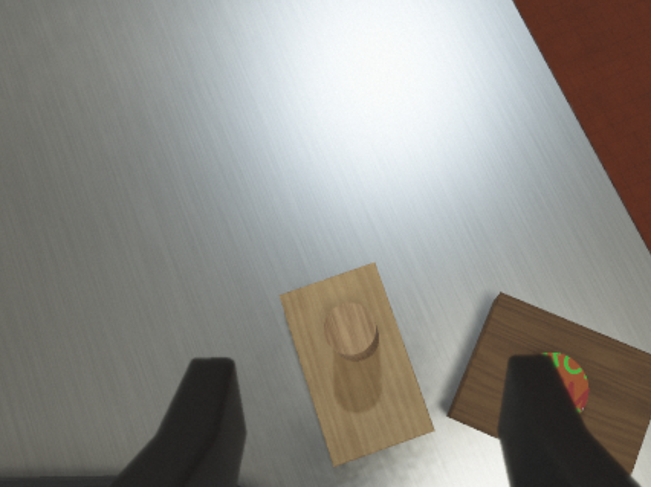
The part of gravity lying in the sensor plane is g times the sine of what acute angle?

16°

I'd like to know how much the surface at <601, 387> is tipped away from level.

0°

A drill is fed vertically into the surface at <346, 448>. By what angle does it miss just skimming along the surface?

90°

